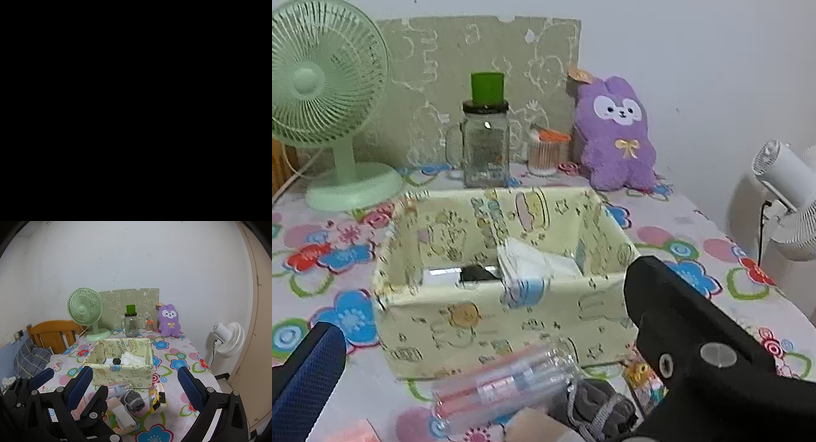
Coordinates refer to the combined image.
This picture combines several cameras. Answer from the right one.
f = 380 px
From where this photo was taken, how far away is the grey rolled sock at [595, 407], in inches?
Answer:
approximately 9.1 inches
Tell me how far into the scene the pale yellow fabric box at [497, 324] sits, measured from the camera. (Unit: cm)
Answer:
approximately 25.3 centimeters
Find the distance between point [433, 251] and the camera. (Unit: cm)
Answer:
approximately 38.2 centimeters
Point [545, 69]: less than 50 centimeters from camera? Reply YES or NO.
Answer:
NO
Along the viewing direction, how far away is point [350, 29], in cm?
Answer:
approximately 39.0 centimeters
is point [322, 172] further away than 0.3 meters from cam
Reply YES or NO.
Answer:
YES
